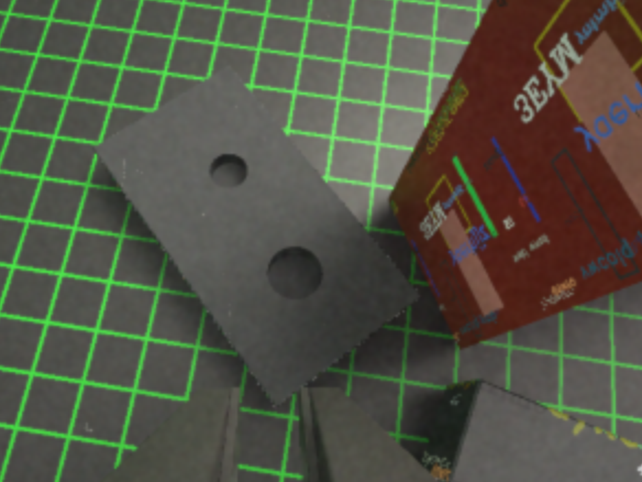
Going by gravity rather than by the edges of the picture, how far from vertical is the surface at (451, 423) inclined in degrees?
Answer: 0°
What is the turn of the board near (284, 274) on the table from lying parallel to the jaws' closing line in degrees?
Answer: 54°
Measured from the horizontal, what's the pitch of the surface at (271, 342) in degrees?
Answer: 0°
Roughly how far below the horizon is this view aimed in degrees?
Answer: 69°
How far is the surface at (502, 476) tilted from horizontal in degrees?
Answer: 0°
